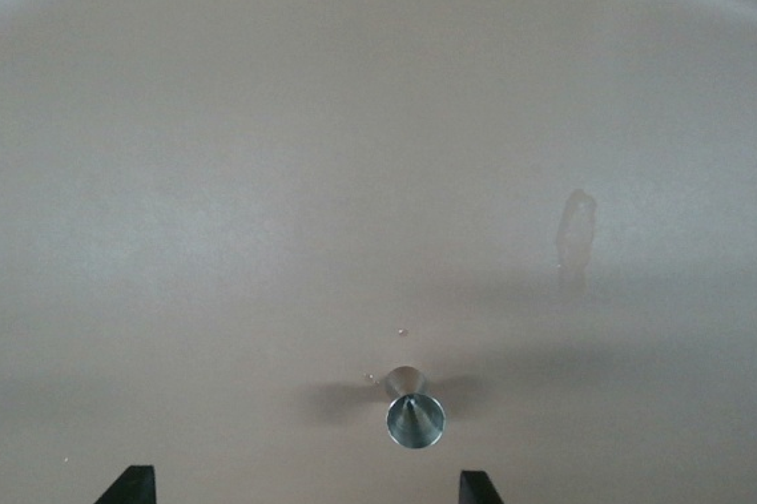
> How far am I from the jigger at [415, 419], measured at the fingertips, in mm? Return JSON.
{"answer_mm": 278}
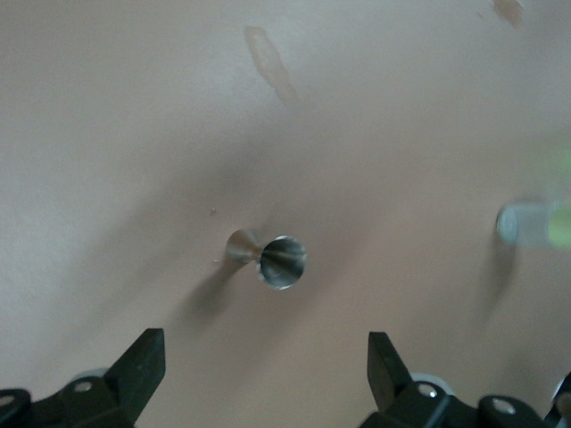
> How far am I from the jigger at [273, 258], measured at the fingertips, in mm? Return JSON.
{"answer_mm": 161}
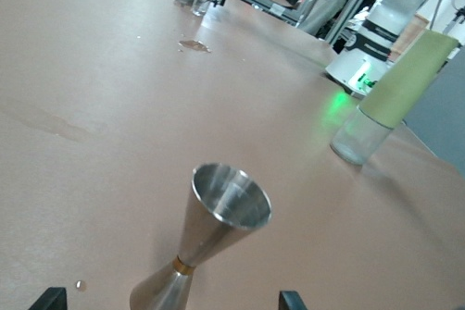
> How far am I from the steel jigger at [206, 257], measured at the fingertips, in mm? Return JSON.
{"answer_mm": 52}
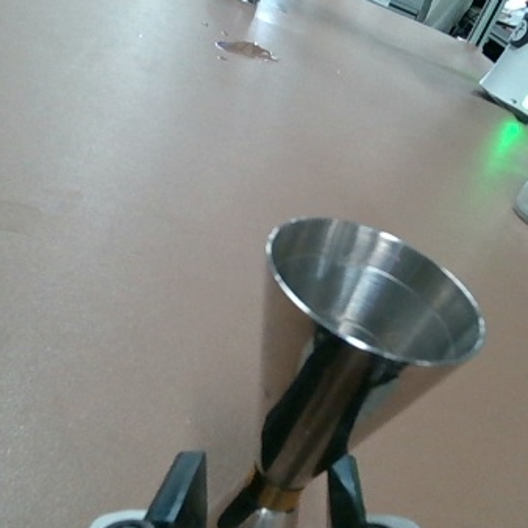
> How far am I from the steel jigger at [338, 414], measured at the fingertips, in mm? Return JSON.
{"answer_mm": 61}
